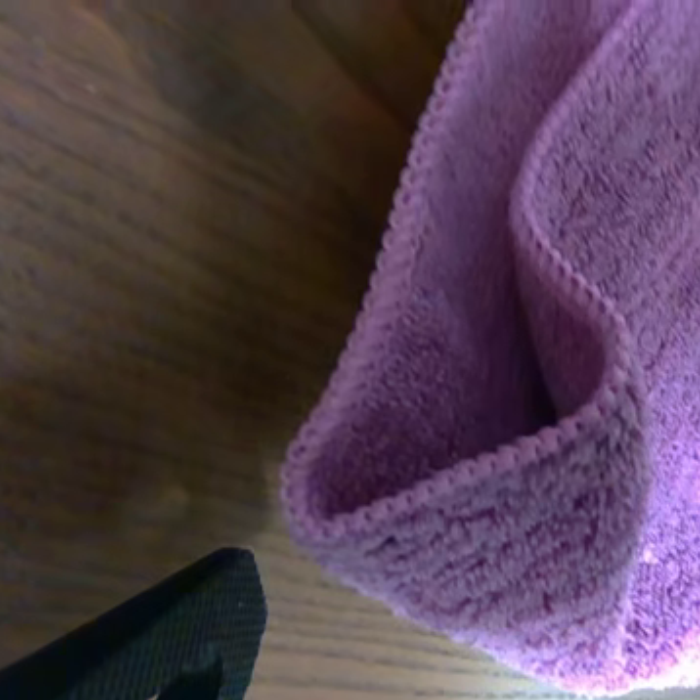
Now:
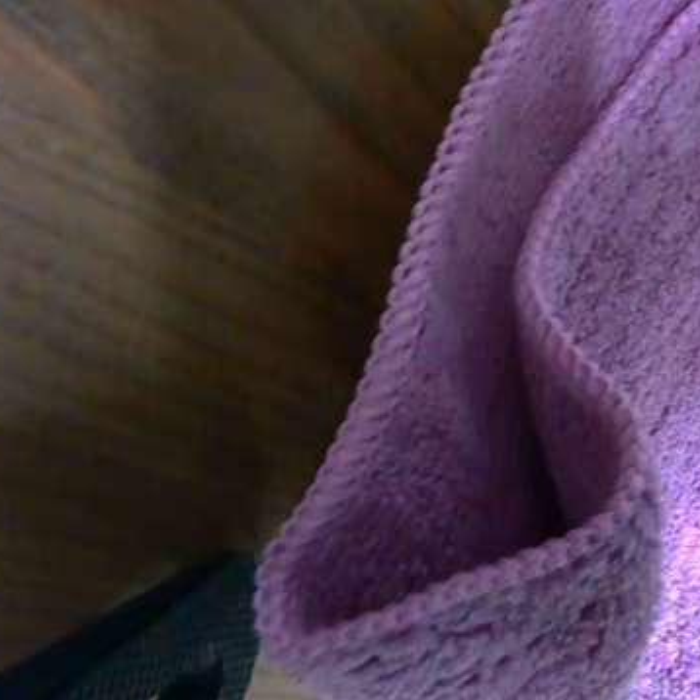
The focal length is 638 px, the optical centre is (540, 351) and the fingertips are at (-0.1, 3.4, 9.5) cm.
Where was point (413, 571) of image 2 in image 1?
[421, 472]
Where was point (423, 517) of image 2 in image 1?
[428, 421]
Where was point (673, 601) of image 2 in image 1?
[673, 527]
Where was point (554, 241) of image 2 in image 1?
[546, 173]
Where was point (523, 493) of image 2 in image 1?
[522, 412]
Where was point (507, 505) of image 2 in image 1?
[507, 421]
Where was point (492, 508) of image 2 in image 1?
[492, 422]
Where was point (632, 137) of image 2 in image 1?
[620, 77]
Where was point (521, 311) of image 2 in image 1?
[516, 237]
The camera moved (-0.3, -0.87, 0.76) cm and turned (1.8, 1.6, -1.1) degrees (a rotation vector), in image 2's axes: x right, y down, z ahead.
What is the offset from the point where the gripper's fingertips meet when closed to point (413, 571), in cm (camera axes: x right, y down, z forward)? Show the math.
In image 1: (421, 472)
Lens distortion: small
Corrected for the turn = (421, 472) rotated by (-1.8, -1.6, 1.1) degrees = (399, 491)
Shift in y = 491 − 571 = -80 px
Pixels from centre = 491 − 351 = 140 px
Depth = (focal length × move down − pixels from centre × move ahead) / shift = (638 × (-0.87) − 140 × 0.76) / (-80) = (-555.06 − 106.4) / (-80) = -661.46 / (-80) = 8.3 cm
Right of the camera = (x − centre x) × depth / focal length = (413 − 540) × 8.3 / 638 = -1.7 cm
Down from the camera = (y − centre y) × depth / focal length = (571 − 351) × 8.3 / 638 = 2.9 cm
From the fingertips = (right, down, depth) − fingertips = (-1.7, 2.9, 8.3) − (-0.1, 3.4, 9.5) = (-1.6, -0.5, -1.2) cm
Between the fingers? yes
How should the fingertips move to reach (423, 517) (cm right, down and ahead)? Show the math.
In image 1: (428, 421)
Lens distortion: small
Corrected for the turn = (428, 421) rotated by (-1.8, -1.6, 1.1) degrees = (408, 439)
Shift in y = 439 − 517 = -78 px
Pixels from centre = 439 − 351 = 88 px
Depth = (focal length × move down − pixels from centre × move ahead) / shift = (638 × (-0.87) − 88 × 0.76) / (-78) = (-555.06 − 66.88) / (-78) = -621.94 / (-78) = 8.0 cm
Right of the camera = (x − centre x) × depth / focal length = (423 − 540) × 8.0 / 638 = -1.5 cm
Down from the camera = (y − centre y) × depth / focal length = (517 − 351) × 8.0 / 638 = 2.1 cm
From the fingertips = (right, down, depth) − fingertips = (-1.5, 2.1, 8.0) − (-0.1, 3.4, 9.5) = (-1.4, -1.3, -1.5) cm
Between the fingers? no
